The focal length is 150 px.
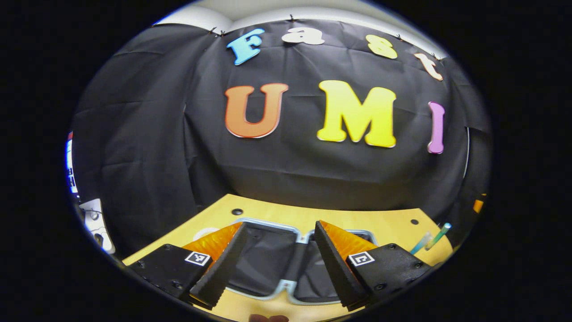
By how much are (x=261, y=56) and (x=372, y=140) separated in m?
0.699

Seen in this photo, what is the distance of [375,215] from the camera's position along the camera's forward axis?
50.0 centimetres

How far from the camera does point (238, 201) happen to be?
0.598 m

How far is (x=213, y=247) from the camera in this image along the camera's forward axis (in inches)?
3.21

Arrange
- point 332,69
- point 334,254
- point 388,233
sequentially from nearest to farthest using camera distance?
point 334,254 < point 388,233 < point 332,69

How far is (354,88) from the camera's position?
45.6 centimetres

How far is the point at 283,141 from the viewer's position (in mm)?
563

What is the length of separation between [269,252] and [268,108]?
1.905ft

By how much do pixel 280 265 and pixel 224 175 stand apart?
537mm

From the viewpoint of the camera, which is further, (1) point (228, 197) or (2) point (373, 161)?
(1) point (228, 197)

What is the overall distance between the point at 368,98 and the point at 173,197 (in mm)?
1049

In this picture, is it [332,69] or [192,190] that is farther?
[192,190]

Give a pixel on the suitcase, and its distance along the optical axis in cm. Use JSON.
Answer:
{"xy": [272, 259], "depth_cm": 26.3}

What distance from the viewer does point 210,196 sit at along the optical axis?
682 millimetres

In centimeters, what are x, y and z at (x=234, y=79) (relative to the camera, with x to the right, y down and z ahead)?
(-25.8, -47.7, 56.5)

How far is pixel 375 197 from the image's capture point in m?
0.515

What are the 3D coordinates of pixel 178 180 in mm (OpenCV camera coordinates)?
(-550, 102, 568)

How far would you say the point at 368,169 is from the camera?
499mm

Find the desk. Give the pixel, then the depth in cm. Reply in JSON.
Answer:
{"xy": [210, 223], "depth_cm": 41.1}
